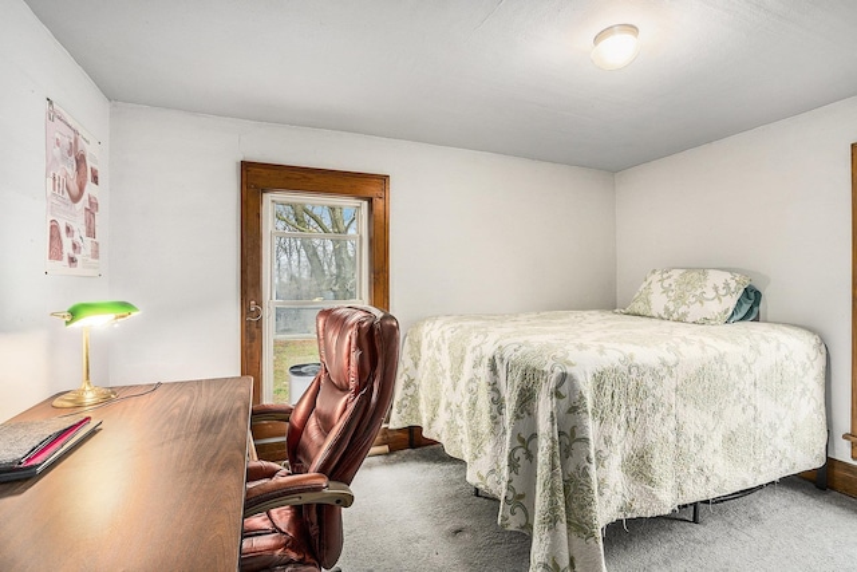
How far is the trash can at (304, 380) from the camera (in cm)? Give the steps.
Opposite edges: (296, 364), (295, 404)
Actual size ≈ 28.1 cm
Size in pixels = √((296 − 295)² + (404 − 364)²) = 40 px
Focal length ≈ 430 px
Distance = focal length × actual size / size in pixels = 430 × 28.1 / 40 = 302.1 cm
